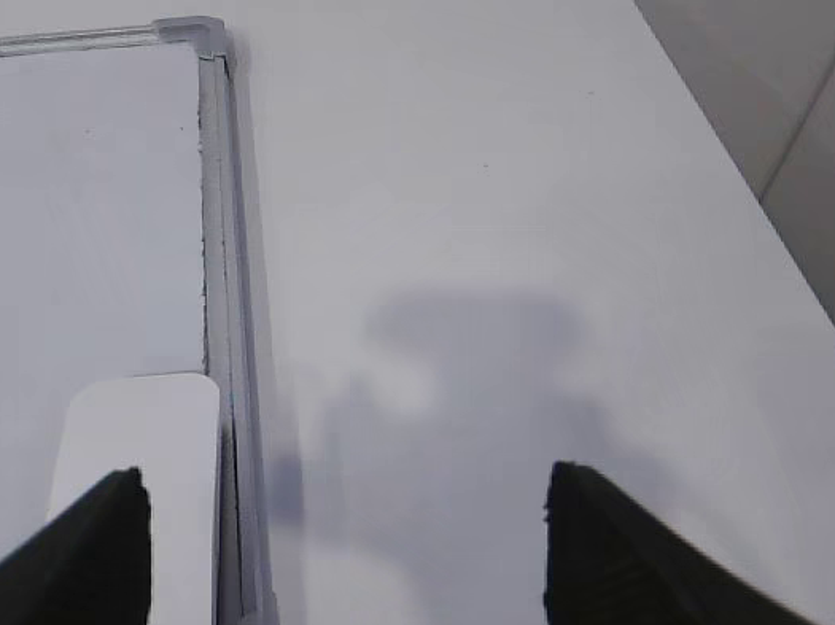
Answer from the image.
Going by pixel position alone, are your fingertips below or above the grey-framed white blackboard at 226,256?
below

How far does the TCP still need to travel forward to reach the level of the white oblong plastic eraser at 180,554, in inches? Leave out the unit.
4.6

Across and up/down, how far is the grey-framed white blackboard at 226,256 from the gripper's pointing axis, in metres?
left: 0.056, then down: 0.048

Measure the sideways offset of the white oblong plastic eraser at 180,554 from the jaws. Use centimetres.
left: 5.5

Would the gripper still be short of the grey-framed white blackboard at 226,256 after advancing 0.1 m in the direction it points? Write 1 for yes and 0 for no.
1

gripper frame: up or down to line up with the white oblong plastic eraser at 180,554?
down

